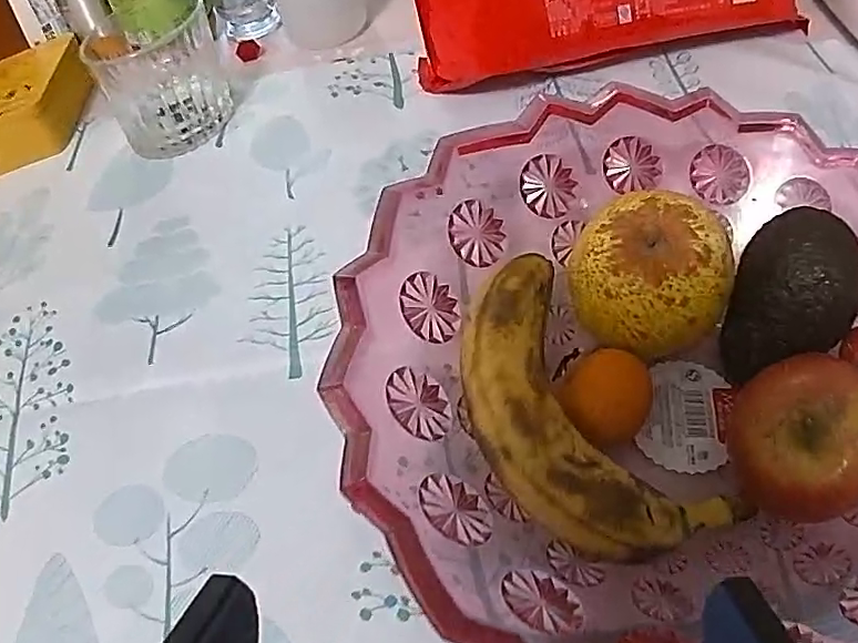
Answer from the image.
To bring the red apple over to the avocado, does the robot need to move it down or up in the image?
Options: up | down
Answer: up
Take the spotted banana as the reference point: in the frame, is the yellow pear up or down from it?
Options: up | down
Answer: up
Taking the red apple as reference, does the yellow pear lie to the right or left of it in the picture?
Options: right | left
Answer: left
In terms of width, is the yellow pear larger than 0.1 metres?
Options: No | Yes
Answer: No
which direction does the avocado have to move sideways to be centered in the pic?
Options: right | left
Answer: left
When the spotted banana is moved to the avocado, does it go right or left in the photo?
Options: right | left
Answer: right
